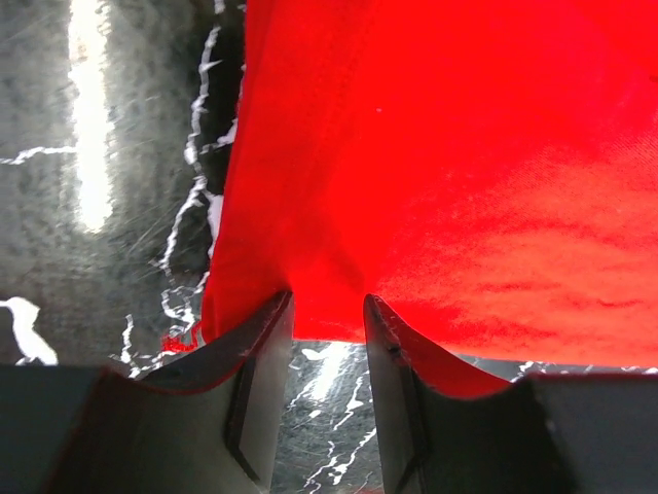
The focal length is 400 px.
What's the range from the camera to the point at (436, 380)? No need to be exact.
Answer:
The point at (436, 380) sits about 7 centimeters away.
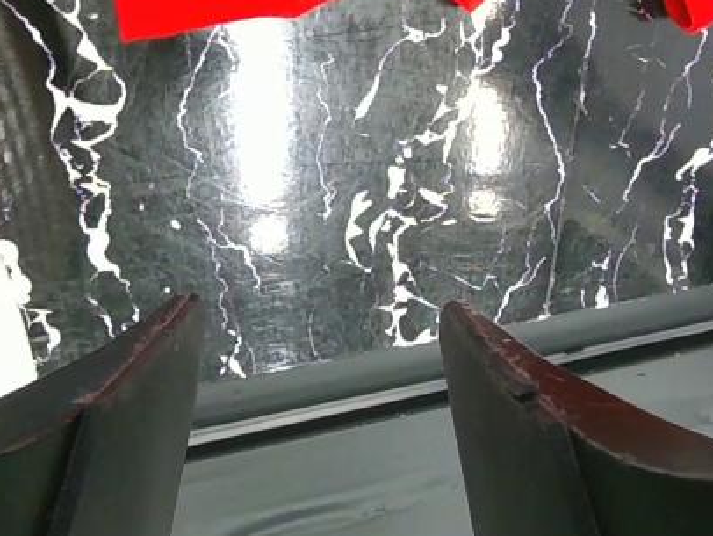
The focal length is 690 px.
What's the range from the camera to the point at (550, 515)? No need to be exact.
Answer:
The point at (550, 515) sits about 8 centimeters away.
